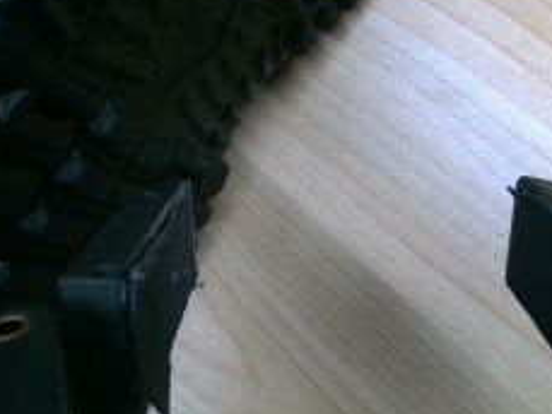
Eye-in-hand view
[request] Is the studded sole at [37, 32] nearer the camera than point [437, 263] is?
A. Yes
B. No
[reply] A. Yes
